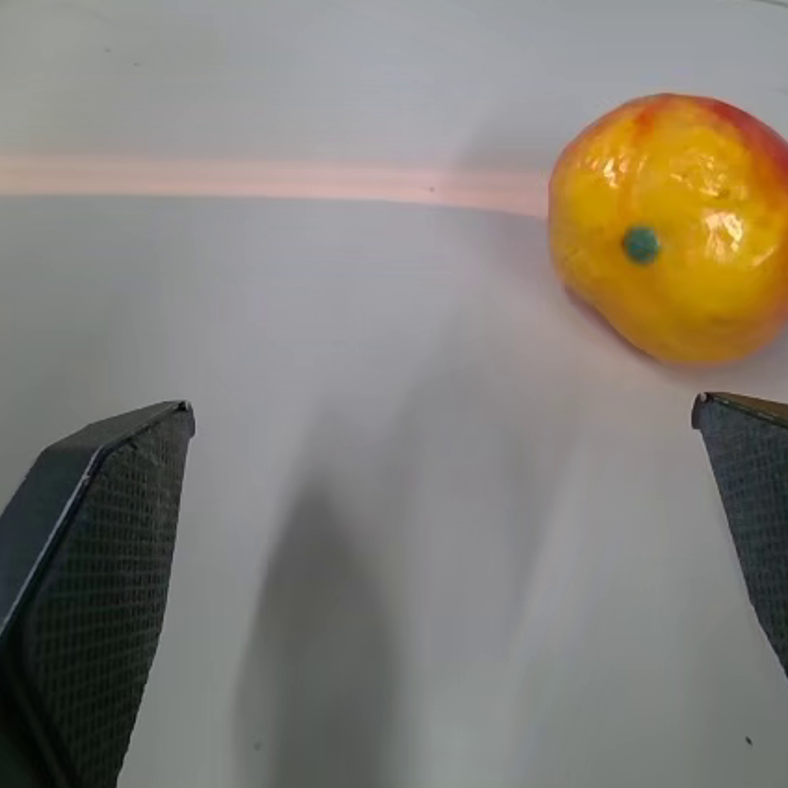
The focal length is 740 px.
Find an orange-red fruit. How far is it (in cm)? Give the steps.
Pixel: (694, 225)
Endpoints: (605, 318), (768, 128)
Size in pixels = sqrt((768 - 605)^2 + (318 - 128)^2) = 250 px
True size: about 5.1 cm
Depth = focal length * true size / size in pixels = 740 * 5.1 / 250 = 15.1 cm
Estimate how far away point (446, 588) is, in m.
0.129
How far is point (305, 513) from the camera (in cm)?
13.4
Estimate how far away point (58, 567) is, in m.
0.063
